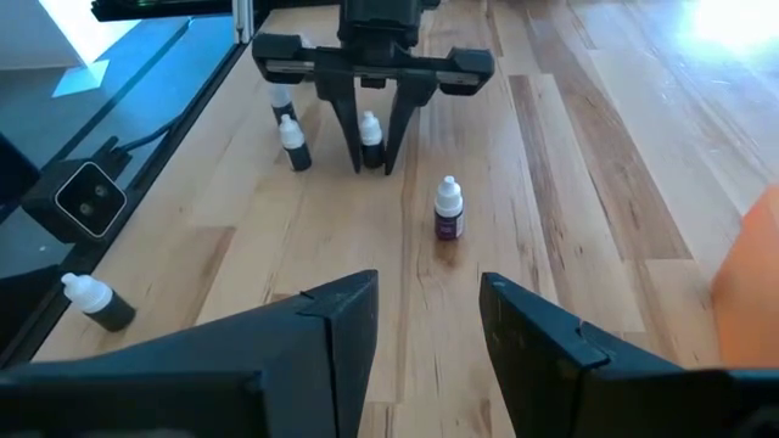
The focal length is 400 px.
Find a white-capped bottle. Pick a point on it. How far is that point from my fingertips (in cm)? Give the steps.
Where the fingertips would meet: at (436, 288), depth ~ 10.9 cm
White-capped bottle: at (293, 139), depth ~ 31.2 cm
Forward = object depth - fingertip depth = 31.2 - 10.9 = 20.3 cm
Right of the fingertips ~ -9.2 cm
Down from the fingertips ~ -8.3 cm
Total distance = sqrt(forward**2 + right**2 + down**2) = sqrt(20.3**2 + (-9.2)**2 + (-8.3)**2) = 23.8 cm
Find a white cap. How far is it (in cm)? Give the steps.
Position in the image: (88, 291)
Edge pixels: (68, 272), (102, 307)
Apparent size = sqrt((102 - 68)**2 + (307 - 272)**2) = 49 px
Actual size ~ 2.6 cm
Depth = focal length * actual size / apparent size = 400 * 2.6 / 49 = 21.2 cm
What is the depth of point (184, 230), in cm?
29.7
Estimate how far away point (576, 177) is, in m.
0.30
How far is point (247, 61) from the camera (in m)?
0.47
